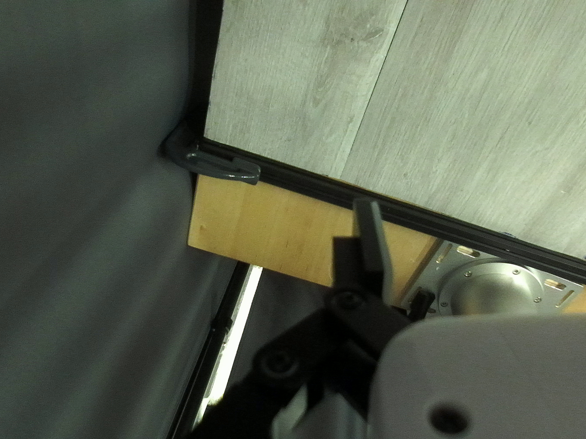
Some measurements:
The difference in camera distance, the point at (230, 52) minus the point at (29, 325), is 13.3 centimeters.
Between the point at (205, 163) and the point at (525, 422), the one closer to the camera is the point at (525, 422).
The point at (365, 133) has a depth from the camera of 45.5 centimeters.
In terms of distance to the camera, between the point at (528, 204) and the point at (102, 133) the larger belongs to the point at (528, 204).
Straight-line distance, the point at (102, 133) to the point at (365, 133): 24.8 centimeters.
